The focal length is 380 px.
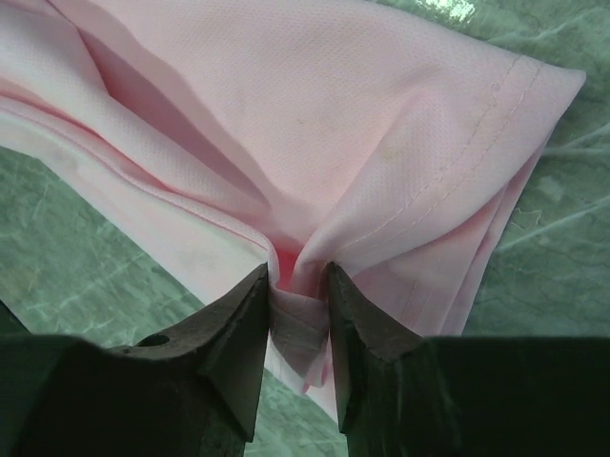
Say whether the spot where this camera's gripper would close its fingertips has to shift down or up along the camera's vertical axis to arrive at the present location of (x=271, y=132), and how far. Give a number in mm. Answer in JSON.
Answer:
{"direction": "up", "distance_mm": 59}

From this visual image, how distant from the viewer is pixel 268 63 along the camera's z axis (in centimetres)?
14.9

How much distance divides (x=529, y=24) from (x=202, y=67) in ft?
0.412

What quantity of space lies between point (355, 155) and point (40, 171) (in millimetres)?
238

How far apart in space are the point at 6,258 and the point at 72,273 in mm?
104

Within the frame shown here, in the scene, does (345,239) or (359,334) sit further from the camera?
(345,239)

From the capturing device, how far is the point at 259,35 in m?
0.145

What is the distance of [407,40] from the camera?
0.120 meters

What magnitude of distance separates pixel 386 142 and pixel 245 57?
70 mm

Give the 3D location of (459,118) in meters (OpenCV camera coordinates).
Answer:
(0.046, -0.034, 0.117)

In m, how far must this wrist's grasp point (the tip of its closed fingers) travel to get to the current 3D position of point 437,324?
0.060

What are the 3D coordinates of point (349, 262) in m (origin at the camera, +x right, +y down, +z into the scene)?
(0.014, 0.014, 0.146)

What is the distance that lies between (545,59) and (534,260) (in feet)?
0.217

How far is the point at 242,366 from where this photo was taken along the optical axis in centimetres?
8.7

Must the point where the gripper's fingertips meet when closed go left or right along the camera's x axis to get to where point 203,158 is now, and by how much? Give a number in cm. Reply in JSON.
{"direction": "left", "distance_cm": 4.7}

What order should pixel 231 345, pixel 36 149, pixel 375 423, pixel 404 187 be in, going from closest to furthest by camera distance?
1. pixel 375 423
2. pixel 231 345
3. pixel 404 187
4. pixel 36 149

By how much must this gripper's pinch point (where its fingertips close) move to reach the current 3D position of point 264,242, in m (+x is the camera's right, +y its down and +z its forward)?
(-0.015, -0.012, 0.013)

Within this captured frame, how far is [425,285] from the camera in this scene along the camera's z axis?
0.148 metres

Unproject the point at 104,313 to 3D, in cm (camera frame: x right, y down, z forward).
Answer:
(-16.0, 6.7, 28.5)

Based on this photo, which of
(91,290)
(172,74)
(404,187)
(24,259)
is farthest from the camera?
(24,259)

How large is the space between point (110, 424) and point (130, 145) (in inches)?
5.67

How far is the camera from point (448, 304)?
5.78 inches

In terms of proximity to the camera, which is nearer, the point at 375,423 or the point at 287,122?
the point at 375,423

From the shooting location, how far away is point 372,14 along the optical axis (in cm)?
12.3

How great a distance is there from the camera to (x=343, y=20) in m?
0.128

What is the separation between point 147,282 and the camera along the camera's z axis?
24.5 cm

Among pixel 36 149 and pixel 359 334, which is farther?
pixel 36 149
